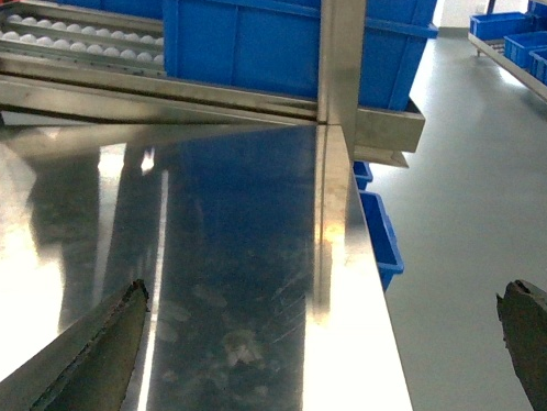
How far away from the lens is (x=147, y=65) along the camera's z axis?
3.056 feet

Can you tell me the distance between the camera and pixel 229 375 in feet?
1.07

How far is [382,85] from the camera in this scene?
0.79 meters

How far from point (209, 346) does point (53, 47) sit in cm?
84.2

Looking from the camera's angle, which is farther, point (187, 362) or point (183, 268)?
point (183, 268)

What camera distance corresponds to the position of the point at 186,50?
789mm

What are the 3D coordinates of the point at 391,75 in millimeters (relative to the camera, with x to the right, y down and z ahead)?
(210, -233, 775)

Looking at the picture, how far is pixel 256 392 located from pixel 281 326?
0.06m

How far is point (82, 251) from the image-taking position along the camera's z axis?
457 mm

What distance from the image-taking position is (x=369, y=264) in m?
0.44

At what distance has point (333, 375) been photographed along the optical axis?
0.33 metres

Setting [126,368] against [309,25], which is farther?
[309,25]

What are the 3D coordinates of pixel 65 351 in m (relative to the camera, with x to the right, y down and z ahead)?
(-0.035, 0.025, 0.076)

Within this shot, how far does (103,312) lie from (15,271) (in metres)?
0.41

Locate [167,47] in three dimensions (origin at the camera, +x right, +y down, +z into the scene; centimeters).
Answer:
(-19.2, -28.6, 79.2)

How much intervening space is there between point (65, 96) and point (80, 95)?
26 mm

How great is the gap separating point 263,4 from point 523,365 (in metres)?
0.73

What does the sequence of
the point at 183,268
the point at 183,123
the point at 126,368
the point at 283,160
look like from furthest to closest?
the point at 183,123 > the point at 283,160 > the point at 183,268 > the point at 126,368

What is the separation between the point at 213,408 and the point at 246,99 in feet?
1.88

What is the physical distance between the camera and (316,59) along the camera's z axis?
0.77 metres

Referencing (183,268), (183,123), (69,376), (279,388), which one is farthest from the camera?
(183,123)

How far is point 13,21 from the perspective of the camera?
3.519ft

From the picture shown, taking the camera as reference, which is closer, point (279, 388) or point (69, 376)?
point (69, 376)
